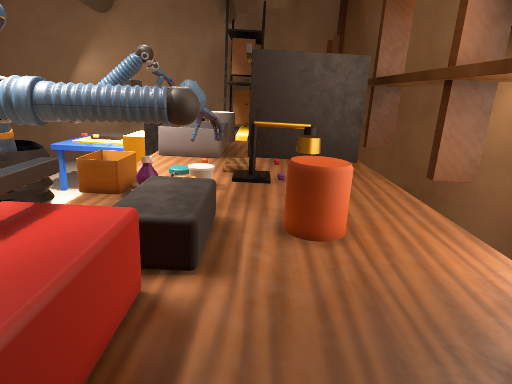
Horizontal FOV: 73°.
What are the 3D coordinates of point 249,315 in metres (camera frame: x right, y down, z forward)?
(-0.010, 0.191, 0.534)

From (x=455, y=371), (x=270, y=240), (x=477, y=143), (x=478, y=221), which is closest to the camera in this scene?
(x=455, y=371)

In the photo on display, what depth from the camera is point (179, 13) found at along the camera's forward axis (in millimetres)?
5190

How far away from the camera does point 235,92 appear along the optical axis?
4.892 m

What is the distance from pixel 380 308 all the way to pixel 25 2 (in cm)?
659.5

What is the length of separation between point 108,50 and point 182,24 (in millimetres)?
1222

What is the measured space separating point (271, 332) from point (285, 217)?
15.74 inches

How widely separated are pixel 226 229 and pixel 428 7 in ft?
8.823

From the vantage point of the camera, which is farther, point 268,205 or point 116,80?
point 116,80

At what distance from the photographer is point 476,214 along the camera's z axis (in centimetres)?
193.9

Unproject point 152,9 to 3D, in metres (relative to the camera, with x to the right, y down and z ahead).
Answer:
(-1.552, -2.737, 5.177)

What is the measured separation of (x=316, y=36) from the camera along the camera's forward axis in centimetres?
527.0

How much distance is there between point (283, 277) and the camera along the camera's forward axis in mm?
651

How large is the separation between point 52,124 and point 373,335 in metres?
6.354

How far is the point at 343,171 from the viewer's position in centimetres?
78.9

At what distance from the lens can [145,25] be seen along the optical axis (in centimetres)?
523.7

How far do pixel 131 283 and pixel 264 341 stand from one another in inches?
8.53

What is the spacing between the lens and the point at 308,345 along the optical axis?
476 mm

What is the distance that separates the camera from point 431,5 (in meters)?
2.576

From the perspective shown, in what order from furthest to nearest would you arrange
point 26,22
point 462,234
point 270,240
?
point 26,22
point 462,234
point 270,240

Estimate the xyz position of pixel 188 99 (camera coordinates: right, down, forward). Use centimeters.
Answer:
(-18.9, -26.0, 96.9)

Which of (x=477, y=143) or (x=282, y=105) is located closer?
(x=477, y=143)

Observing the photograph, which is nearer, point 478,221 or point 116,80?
point 116,80
